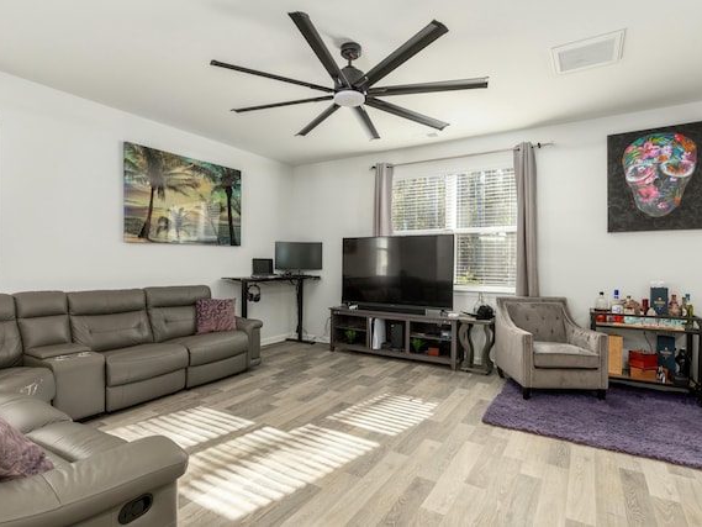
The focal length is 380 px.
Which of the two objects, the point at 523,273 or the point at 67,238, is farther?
the point at 523,273

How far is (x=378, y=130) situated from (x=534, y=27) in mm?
2125

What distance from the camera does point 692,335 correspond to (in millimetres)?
3572

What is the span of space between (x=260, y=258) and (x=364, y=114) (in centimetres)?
310

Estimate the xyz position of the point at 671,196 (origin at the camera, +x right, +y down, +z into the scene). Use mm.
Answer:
(3081, -640, 3708)

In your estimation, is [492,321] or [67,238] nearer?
[67,238]

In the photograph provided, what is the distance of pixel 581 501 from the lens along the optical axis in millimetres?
2004

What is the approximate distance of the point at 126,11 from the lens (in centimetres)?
236

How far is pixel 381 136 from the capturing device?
4638 millimetres

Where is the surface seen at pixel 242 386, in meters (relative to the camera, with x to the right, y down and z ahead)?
(-1.06, 1.21, 3.76)

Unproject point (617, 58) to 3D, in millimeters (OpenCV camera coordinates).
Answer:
(1955, -1502, 2829)

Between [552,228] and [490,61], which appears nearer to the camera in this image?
[490,61]

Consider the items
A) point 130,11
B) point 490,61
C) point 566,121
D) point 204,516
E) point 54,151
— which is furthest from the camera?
point 566,121

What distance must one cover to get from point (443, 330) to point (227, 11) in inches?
148

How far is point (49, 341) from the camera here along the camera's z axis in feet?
10.3

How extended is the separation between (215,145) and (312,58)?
2.52m

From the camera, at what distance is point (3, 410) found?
1.88 m

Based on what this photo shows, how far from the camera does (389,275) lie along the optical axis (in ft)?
16.1

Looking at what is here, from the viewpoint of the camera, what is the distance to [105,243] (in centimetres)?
385

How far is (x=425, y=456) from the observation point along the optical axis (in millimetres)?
2467

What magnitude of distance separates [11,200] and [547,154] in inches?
205

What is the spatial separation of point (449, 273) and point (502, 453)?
2.32m

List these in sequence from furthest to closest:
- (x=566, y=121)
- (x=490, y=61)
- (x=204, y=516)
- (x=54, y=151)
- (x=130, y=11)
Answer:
(x=566, y=121) > (x=54, y=151) > (x=490, y=61) > (x=130, y=11) > (x=204, y=516)
